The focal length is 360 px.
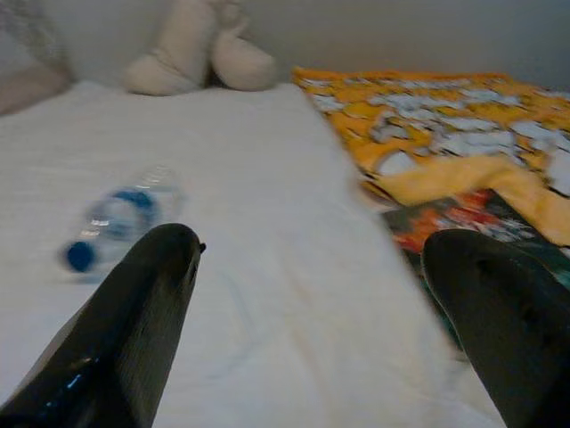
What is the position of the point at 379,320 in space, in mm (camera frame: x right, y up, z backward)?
(83, -96, -315)

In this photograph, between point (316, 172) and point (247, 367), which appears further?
point (316, 172)

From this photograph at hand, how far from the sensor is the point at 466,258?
3.26 inches

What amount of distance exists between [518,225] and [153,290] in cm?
41.9

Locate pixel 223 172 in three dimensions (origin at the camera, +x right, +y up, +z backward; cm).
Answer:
(-10.1, 6.1, -59.4)

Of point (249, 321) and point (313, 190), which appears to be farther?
point (313, 190)

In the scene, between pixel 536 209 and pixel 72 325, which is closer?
pixel 72 325

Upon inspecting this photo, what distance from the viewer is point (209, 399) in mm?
261

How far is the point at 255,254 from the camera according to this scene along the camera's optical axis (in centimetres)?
39.8

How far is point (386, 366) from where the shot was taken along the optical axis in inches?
10.91

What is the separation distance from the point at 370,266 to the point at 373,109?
0.615 meters

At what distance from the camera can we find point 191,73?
1163mm

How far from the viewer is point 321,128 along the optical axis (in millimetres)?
803

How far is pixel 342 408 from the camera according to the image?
0.834ft

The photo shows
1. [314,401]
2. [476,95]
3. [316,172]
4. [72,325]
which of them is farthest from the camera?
[476,95]

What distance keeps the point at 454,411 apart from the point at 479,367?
214mm

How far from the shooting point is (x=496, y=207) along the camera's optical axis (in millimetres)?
414

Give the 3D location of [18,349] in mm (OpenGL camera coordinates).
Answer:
(-215, -112, -292)

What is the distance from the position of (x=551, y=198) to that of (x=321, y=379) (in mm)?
339

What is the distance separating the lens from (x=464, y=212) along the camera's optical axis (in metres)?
0.417

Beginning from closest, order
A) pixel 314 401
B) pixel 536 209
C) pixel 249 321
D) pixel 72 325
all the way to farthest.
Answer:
pixel 72 325 < pixel 314 401 < pixel 249 321 < pixel 536 209

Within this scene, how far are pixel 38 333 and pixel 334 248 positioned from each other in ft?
0.945

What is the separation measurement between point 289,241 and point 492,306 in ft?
1.145
